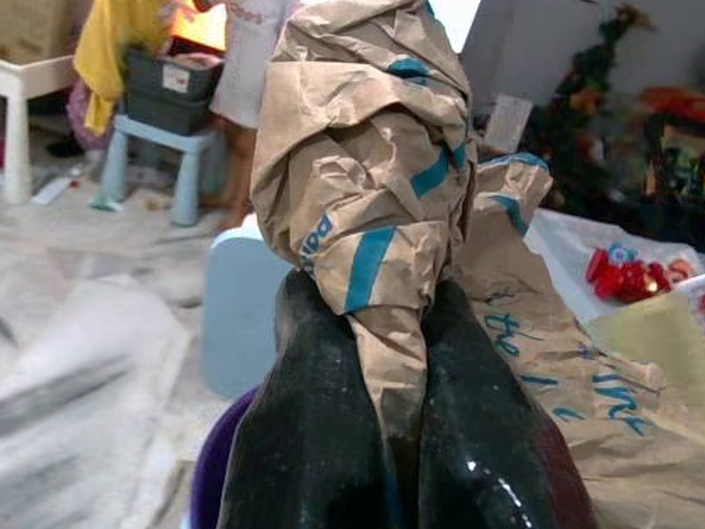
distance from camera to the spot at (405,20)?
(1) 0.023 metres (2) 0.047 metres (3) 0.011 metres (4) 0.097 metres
4
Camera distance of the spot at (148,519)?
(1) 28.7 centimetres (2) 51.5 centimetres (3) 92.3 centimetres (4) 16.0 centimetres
3
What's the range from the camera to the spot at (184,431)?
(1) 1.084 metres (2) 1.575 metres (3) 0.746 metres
1
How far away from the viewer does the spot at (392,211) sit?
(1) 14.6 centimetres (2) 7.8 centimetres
2
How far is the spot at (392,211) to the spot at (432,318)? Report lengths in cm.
1.6 centimetres
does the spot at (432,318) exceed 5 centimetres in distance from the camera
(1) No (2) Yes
2
